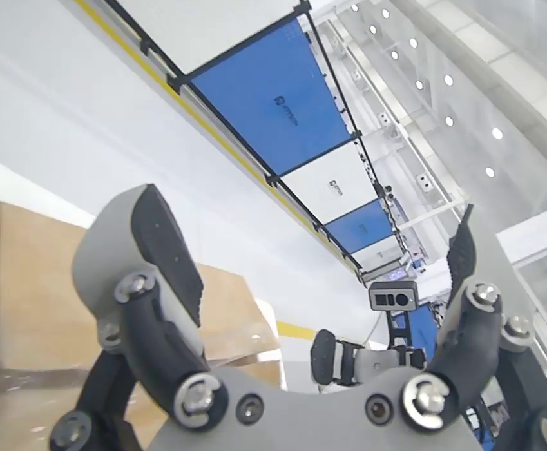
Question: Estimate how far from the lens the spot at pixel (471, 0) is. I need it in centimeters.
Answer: 446.9 centimeters.

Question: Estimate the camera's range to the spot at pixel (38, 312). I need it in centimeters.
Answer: 21.0 centimeters.

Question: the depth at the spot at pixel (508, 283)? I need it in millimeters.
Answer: 80 millimeters.

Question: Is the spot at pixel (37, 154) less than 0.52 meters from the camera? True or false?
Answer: False.

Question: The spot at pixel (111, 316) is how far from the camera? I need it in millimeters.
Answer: 89 millimeters.

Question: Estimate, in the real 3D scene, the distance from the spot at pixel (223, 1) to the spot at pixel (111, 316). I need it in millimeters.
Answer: 2211 millimeters.

